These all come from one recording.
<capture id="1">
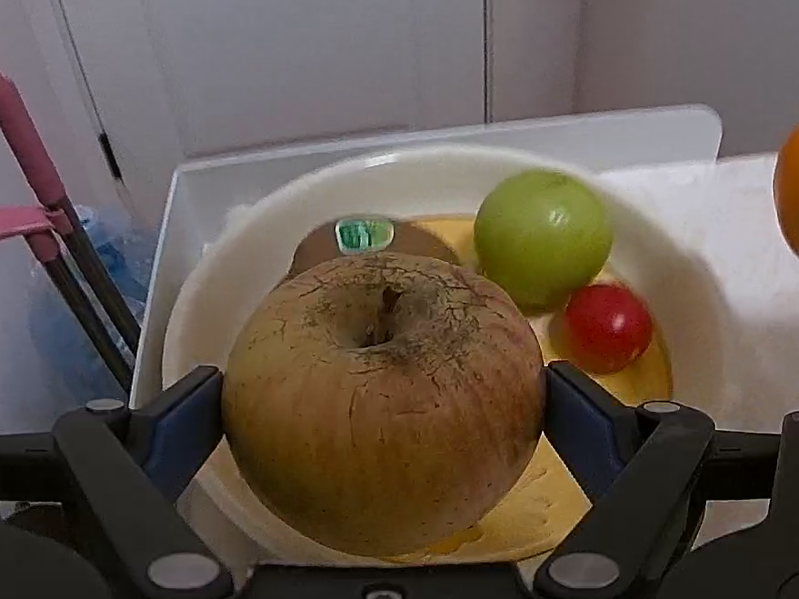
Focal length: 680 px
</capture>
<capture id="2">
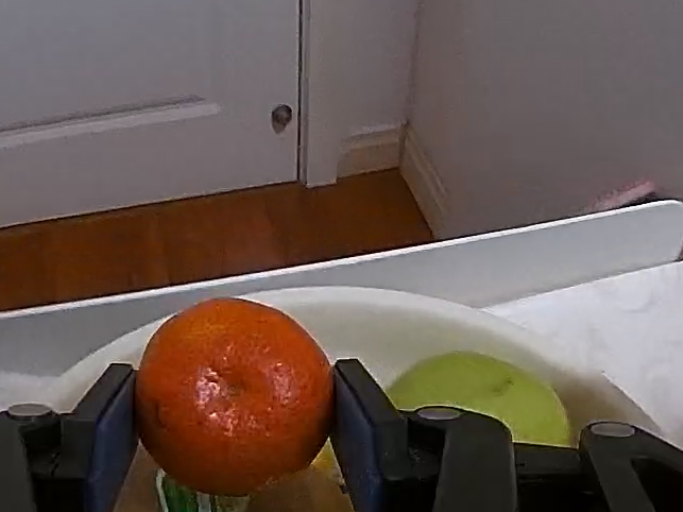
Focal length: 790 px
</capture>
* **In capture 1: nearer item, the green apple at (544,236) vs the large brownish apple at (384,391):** The large brownish apple.
